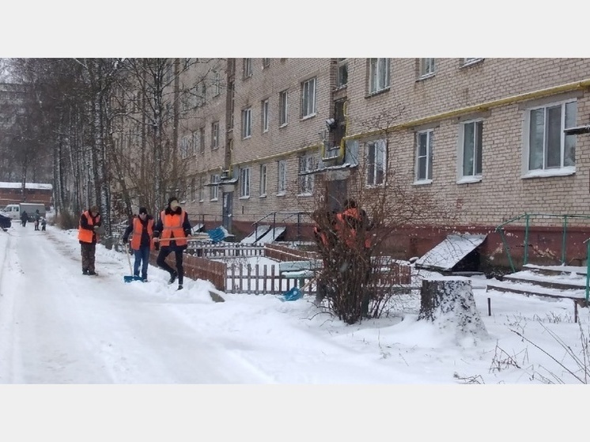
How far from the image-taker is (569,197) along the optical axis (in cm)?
1168

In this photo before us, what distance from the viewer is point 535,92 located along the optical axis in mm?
12383

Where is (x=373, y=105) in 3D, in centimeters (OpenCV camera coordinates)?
(239, -351, 1861)

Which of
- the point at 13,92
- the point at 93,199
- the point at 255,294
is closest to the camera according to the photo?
the point at 255,294

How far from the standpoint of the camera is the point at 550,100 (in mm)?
12305

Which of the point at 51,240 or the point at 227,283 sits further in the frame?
the point at 51,240

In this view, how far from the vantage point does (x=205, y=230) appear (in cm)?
3375

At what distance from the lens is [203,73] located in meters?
34.1

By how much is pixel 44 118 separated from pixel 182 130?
7771mm

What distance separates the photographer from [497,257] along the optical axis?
13.3 metres

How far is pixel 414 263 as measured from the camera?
1437 centimetres

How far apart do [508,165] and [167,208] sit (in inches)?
286

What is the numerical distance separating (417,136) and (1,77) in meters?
29.4

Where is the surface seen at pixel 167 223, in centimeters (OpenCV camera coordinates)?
(-240, 4, 1150)

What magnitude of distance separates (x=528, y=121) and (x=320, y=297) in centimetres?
748

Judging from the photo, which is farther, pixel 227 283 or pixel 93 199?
pixel 93 199

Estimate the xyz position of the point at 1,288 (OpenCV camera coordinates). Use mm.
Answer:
(-5171, 1186, 10812)

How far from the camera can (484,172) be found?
1386 centimetres

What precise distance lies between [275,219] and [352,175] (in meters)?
16.5

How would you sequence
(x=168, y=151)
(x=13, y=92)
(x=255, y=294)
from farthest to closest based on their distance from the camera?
(x=13, y=92)
(x=168, y=151)
(x=255, y=294)

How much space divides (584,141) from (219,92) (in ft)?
79.3

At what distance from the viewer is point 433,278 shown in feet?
23.3

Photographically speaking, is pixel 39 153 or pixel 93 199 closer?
pixel 93 199
